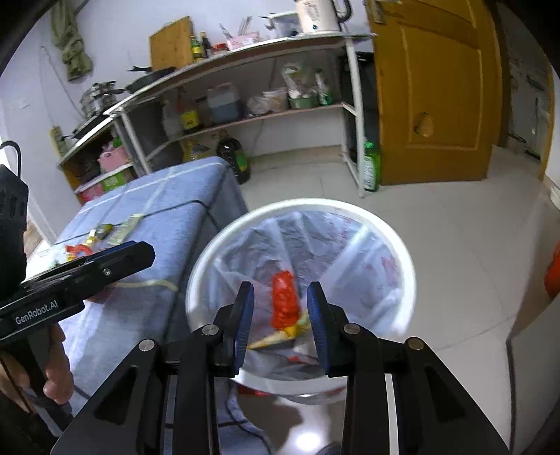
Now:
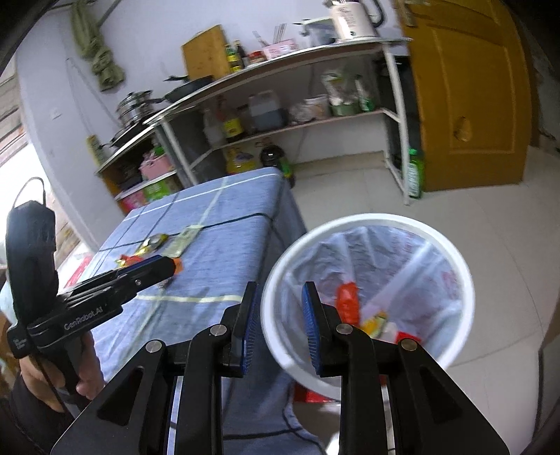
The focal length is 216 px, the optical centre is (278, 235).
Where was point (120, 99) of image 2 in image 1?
[85, 89]
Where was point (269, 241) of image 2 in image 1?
[203, 228]
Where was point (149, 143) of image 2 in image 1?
[109, 135]
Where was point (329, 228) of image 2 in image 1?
[261, 214]
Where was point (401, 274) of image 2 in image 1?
[339, 261]
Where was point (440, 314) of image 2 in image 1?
[380, 303]
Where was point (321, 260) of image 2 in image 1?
[255, 247]
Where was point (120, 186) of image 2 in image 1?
[80, 179]
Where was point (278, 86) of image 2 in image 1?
[238, 79]
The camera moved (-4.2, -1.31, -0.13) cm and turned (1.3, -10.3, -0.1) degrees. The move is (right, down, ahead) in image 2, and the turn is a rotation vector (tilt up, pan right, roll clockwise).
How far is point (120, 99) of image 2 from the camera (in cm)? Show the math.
Same point in image 1: (85, 89)
Lens distortion: too large to triangulate
Depth ≈ 109.9 cm
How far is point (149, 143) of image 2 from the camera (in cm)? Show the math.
Same point in image 1: (109, 135)
Lens distortion: too large to triangulate
Depth ≈ 100.9 cm
